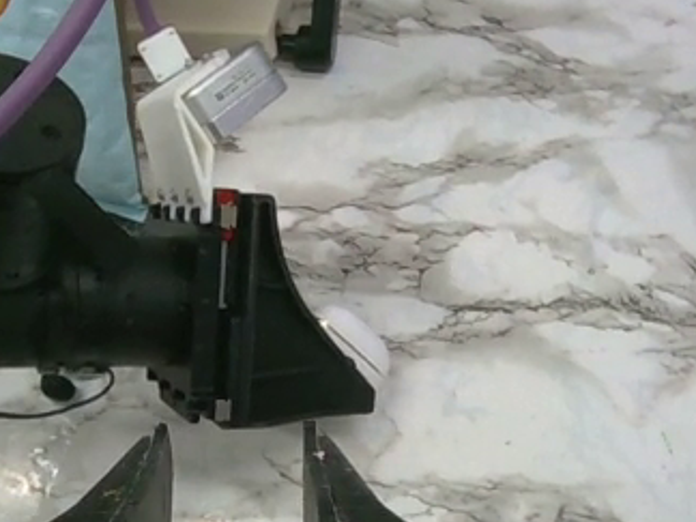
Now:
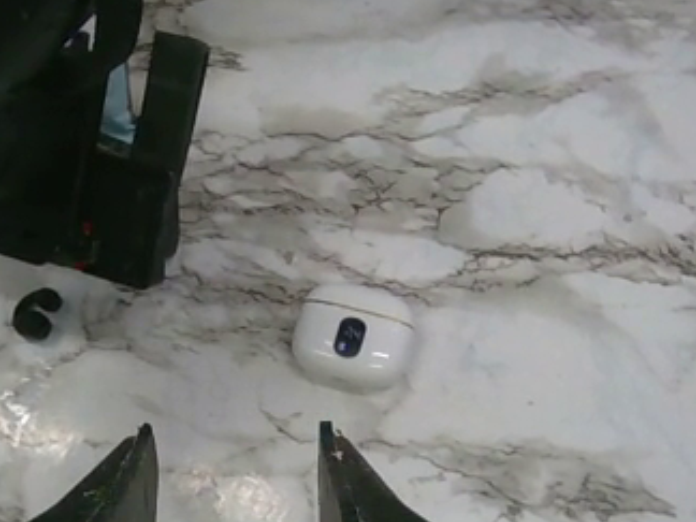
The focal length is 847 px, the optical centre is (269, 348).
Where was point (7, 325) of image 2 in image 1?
[35, 388]
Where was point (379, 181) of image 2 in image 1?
[365, 247]
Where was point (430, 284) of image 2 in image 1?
[414, 338]
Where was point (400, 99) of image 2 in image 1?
[383, 172]
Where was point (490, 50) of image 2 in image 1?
[462, 124]
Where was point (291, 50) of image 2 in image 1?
[283, 132]
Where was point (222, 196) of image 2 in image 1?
hidden
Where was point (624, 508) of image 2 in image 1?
out of view
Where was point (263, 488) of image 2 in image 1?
out of view
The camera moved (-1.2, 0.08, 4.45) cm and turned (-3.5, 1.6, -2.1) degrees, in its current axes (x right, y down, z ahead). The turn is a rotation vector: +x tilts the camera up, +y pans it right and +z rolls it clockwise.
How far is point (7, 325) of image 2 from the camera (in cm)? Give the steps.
Same point in image 1: (35, 388)
Lens distortion: small
Without the rotation = (35, 388) rotated by (3.5, -1.6, 2.1) degrees = (9, 327)
Parallax in x = 9 - 7 = 2 px, too small to triangulate
Estimated depth: about 42.1 cm
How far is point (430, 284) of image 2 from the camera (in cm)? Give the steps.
Same point in image 1: (414, 338)
Lens distortion: small
Without the rotation = (414, 338) rotated by (3.5, -1.6, 2.1) degrees = (391, 291)
Parallax in x = 391 - 430 = -39 px
Pixels from centre = 391 - 269 = 122 px
Depth = (focal length * move right - pixels from centre * move ahead) / parallax = (847 * (-1.2) - 122 * 4.45) / (-39) = (-1016.4 - 542.9) / (-39) = -1559.3 / (-39) = 40.0 cm
